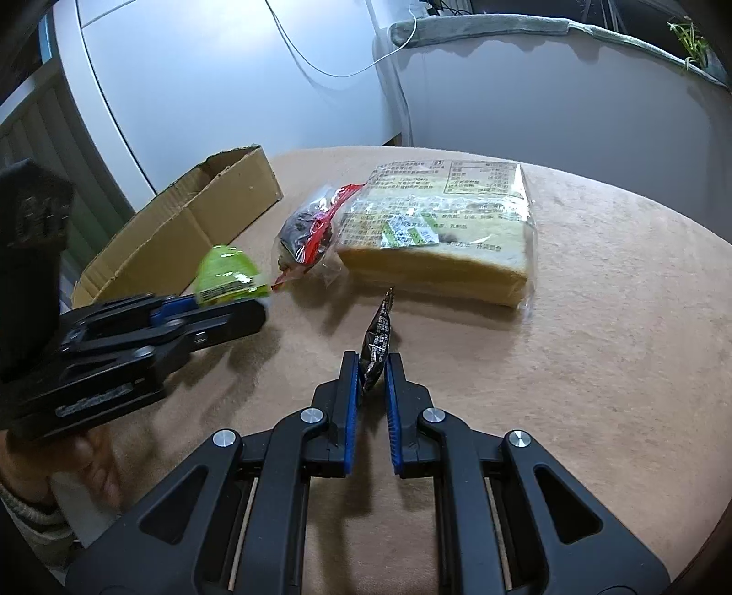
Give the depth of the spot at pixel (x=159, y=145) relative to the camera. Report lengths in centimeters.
27.2 cm
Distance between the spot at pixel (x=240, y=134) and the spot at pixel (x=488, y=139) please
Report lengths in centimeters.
55.1 cm
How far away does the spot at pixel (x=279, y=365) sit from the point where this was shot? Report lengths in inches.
5.7 in
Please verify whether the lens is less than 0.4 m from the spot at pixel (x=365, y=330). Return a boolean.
true
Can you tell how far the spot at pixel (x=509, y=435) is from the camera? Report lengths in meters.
0.066 m
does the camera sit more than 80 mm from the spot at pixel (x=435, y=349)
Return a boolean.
true
